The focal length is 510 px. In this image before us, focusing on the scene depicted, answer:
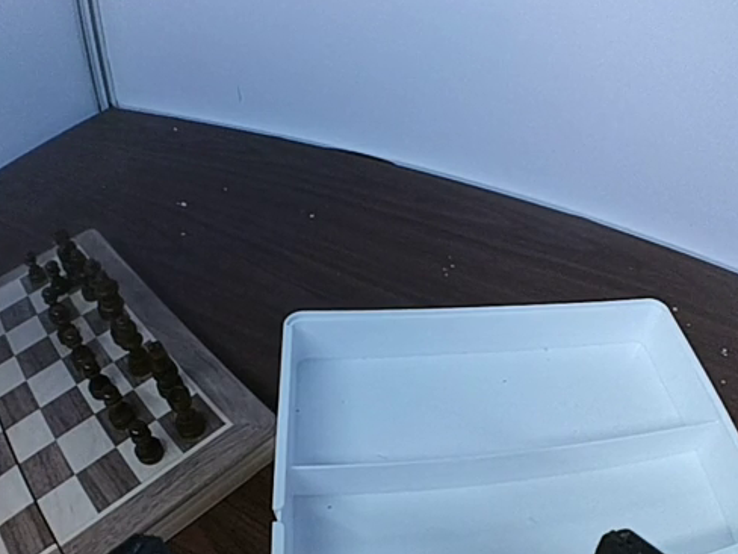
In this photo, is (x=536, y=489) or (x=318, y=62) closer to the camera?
(x=536, y=489)

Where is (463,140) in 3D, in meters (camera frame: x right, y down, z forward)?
(0.102, -0.149, 0.540)

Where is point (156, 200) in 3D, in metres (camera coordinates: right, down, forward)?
(-0.225, -0.082, 0.509)

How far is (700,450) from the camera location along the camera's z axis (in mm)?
270

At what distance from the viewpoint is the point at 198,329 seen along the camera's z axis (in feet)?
1.20

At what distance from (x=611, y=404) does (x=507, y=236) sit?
0.20 meters

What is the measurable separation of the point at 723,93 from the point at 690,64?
4.1cm

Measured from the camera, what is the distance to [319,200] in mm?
505

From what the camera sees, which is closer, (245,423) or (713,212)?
(245,423)

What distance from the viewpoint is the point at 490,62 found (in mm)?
476

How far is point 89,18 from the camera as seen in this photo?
686mm

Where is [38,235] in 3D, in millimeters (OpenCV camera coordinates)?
(-349, -47, 464)

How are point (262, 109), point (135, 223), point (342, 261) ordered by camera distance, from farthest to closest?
point (262, 109) → point (135, 223) → point (342, 261)

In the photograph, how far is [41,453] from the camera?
24.7cm

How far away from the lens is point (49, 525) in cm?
21.3

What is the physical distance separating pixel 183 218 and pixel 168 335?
187 mm

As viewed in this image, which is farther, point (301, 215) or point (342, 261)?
point (301, 215)

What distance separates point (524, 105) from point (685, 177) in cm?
18.0

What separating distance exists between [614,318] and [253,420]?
257mm

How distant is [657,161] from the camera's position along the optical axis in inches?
17.41

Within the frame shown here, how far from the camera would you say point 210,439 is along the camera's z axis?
26.5cm

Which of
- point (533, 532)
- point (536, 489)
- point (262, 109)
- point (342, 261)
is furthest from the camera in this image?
point (262, 109)

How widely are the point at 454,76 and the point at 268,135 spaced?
0.835ft
